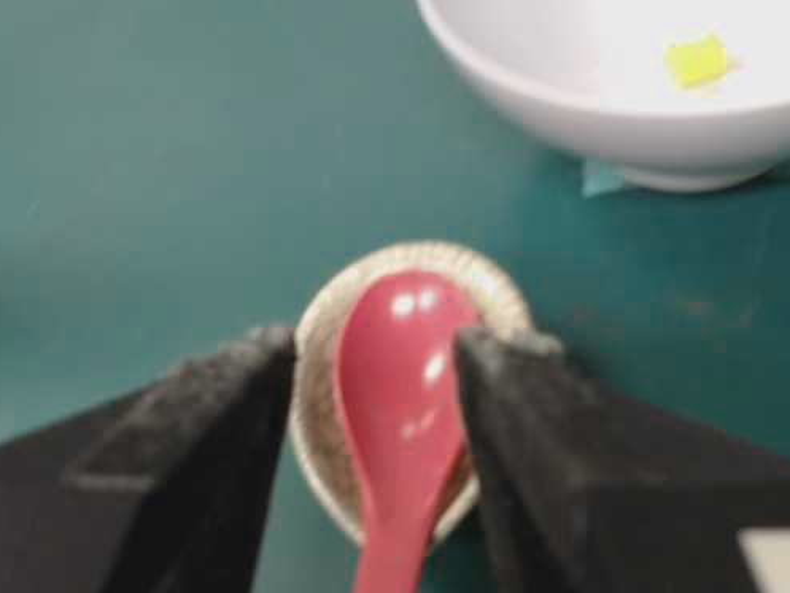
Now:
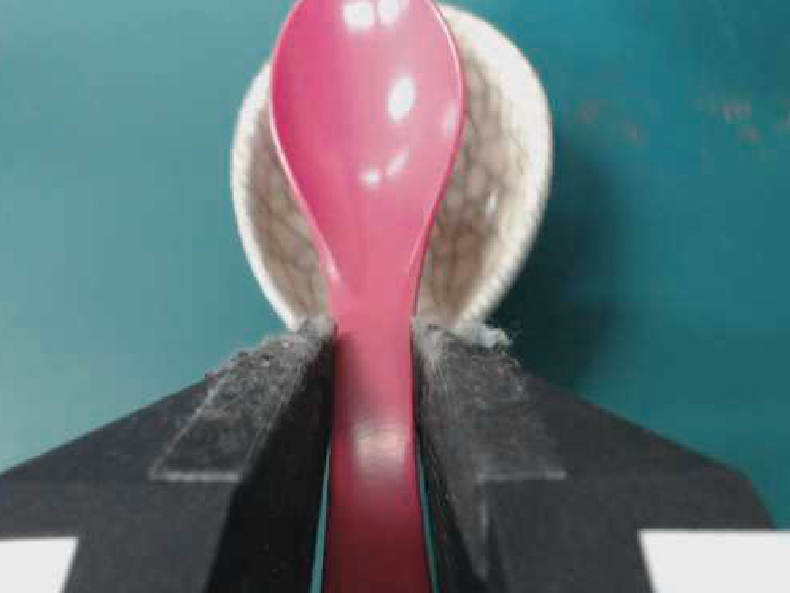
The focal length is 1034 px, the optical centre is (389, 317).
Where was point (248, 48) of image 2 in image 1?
[309, 274]
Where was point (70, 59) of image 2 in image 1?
[171, 290]
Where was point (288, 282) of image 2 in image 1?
[330, 471]
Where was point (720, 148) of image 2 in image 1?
[685, 342]
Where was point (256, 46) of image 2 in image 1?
[315, 273]
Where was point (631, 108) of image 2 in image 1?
[613, 311]
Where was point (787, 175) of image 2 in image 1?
[740, 362]
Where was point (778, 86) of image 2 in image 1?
[734, 286]
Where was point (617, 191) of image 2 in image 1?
[600, 382]
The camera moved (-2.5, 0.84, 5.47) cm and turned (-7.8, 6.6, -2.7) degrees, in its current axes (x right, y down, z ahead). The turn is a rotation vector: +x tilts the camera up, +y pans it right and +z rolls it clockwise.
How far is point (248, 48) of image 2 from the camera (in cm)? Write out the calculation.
Same point in image 1: (309, 274)
Lens distortion: small
Without the rotation = (309, 274) rotated by (7.8, -6.6, 2.7) degrees = (191, 123)
Shift in y = 123 - 48 = 75 px
Pixels from centre = 123 - 317 = -194 px
Depth = (focal length * move down - pixels from centre * move ahead) / shift = (1034 * 0.84 - (-194) * 5.47) / 75 = (868.56 - (-1061.18)) / 75 = 1929.74 / 75 = 25.7 cm
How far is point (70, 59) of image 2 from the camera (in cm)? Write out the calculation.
Same point in image 1: (171, 290)
Lens distortion: small
Without the rotation = (171, 290) rotated by (7.8, -6.6, 2.7) degrees = (44, 131)
Shift in y = 131 - 59 = 72 px
Pixels from centre = 131 - 317 = -186 px
Depth = (focal length * move down - pixels from centre * move ahead) / shift = (1034 * 0.84 - (-186) * 5.47) / 72 = (868.56 - (-1017.42)) / 72 = 1885.98 / 72 = 26.2 cm
